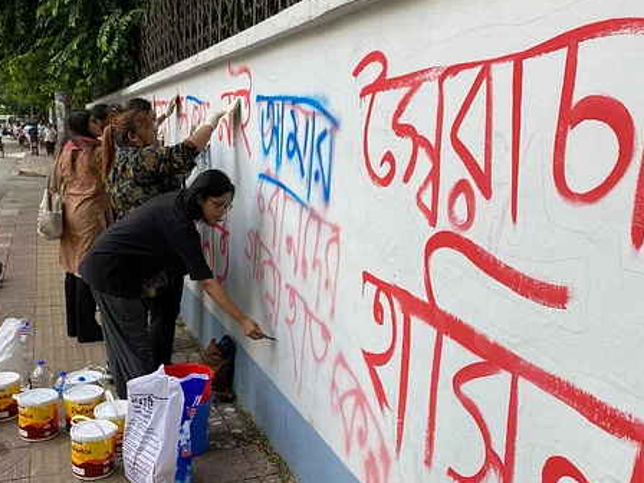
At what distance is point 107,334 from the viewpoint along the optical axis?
368cm

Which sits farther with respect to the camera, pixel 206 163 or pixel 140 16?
pixel 140 16

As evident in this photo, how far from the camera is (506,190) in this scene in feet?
5.59

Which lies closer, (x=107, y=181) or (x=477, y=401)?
(x=477, y=401)

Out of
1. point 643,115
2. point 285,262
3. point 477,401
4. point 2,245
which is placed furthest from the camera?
point 2,245

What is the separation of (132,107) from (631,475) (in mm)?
3557

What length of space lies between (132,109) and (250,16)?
0.97 meters

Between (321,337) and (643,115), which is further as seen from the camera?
(321,337)

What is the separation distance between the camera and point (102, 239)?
351cm

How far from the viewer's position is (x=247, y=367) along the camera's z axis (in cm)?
386

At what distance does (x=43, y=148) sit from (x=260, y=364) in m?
33.8

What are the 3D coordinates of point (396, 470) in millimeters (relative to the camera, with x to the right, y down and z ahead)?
(247, 768, 2283)

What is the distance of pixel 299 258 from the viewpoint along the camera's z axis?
10.1 feet

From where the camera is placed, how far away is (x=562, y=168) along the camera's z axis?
1.52 metres

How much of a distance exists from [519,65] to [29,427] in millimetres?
3083

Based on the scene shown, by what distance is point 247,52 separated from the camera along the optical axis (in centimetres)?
372

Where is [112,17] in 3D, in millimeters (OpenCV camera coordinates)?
(-2387, -2547, 7737)

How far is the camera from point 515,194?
167 cm

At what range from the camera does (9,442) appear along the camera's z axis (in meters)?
3.54

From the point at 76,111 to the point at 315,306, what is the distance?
9.10ft

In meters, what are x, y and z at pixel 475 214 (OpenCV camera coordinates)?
(0.40, -0.07, 1.82)

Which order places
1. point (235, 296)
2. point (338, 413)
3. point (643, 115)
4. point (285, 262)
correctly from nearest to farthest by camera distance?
point (643, 115) → point (338, 413) → point (285, 262) → point (235, 296)

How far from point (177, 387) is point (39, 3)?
8378 mm
